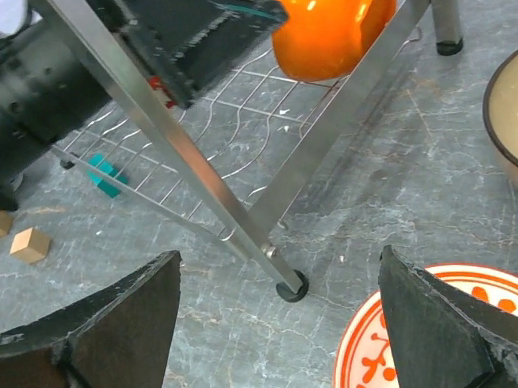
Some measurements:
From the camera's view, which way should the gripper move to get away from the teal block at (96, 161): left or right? right
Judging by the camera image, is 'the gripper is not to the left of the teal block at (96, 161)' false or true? true
